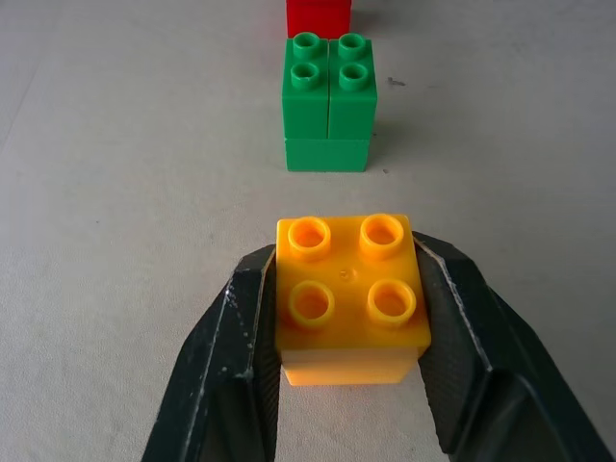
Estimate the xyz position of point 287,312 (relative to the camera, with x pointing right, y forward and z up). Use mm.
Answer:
(-4, 82, -17)

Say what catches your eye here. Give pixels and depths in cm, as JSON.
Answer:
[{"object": "red cube", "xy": [318, 14], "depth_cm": 17.7}, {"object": "yellow cube", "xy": [351, 297], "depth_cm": 8.2}, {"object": "green cube", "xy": [322, 101], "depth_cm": 12.4}]

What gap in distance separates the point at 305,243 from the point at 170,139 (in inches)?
3.71

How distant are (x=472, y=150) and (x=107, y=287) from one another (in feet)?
0.464

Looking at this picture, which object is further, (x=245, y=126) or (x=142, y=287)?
(x=245, y=126)

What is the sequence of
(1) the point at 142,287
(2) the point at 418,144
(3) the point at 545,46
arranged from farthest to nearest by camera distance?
(3) the point at 545,46, (2) the point at 418,144, (1) the point at 142,287

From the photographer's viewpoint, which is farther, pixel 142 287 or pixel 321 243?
pixel 142 287

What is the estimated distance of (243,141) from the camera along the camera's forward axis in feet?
0.505

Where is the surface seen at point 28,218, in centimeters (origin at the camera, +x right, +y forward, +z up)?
(-10.2, 13.8, 0.5)

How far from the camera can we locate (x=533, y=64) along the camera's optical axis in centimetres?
17.4

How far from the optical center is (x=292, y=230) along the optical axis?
0.088 m

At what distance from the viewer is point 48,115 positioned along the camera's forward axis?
164 mm

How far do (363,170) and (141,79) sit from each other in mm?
112

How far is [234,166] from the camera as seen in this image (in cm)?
14.8

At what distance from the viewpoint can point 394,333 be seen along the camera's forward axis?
0.257 ft

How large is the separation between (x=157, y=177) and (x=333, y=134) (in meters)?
0.069

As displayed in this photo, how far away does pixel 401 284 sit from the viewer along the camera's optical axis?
79 mm

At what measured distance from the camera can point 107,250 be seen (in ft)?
0.429
